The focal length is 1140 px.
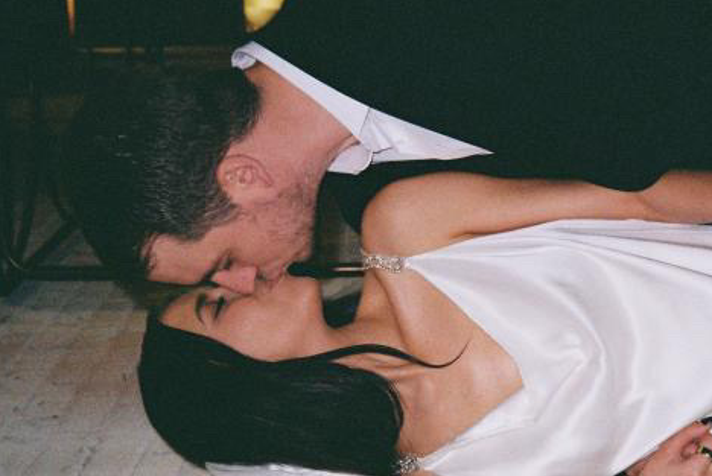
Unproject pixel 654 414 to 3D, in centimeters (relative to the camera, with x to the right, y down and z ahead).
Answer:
(48, 28, 177)

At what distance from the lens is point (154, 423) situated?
6.80 ft

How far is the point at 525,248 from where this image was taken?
71.5 inches

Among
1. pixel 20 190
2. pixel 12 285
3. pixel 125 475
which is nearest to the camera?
pixel 125 475

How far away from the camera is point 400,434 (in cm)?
198

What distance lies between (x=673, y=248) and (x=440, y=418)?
1.60 ft

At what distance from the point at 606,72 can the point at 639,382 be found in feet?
1.61

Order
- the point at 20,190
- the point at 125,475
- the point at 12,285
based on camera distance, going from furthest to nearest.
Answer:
the point at 20,190 > the point at 12,285 > the point at 125,475

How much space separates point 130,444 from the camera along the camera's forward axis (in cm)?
264

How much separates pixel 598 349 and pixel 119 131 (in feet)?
2.79

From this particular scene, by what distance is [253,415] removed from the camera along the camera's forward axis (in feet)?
6.42

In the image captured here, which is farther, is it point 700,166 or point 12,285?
point 12,285

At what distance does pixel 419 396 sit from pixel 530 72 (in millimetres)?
590

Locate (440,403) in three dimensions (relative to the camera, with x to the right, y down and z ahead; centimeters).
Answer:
(14, 28, 193)

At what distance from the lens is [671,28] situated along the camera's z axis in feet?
5.75

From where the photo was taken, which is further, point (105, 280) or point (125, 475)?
point (105, 280)

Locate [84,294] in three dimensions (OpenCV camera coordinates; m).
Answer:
(-0.91, 0.19, 3.92)

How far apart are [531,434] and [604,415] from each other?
0.12 metres

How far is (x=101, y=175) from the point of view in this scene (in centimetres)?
191

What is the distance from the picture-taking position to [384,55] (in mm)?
1771

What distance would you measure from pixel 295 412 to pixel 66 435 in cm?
95

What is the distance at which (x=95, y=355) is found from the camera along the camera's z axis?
3275 mm

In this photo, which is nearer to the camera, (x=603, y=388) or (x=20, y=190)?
(x=603, y=388)
